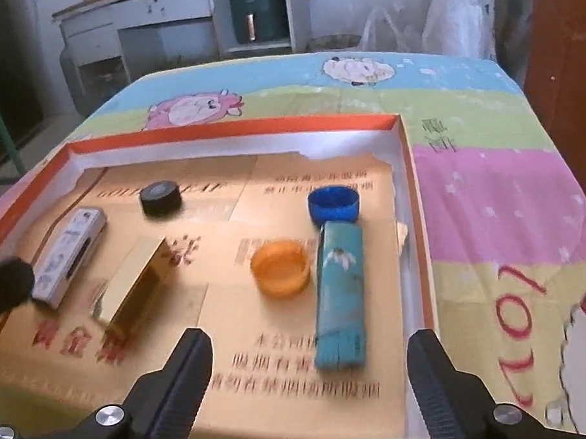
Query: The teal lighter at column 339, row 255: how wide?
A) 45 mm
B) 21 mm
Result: B) 21 mm
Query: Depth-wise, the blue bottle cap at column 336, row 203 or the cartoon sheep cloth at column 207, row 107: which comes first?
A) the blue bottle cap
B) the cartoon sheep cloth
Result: A) the blue bottle cap
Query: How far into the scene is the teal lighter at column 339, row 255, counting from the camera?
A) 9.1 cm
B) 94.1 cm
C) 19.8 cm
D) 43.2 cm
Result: C) 19.8 cm
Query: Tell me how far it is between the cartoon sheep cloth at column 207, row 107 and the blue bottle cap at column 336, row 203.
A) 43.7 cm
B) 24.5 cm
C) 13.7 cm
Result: B) 24.5 cm
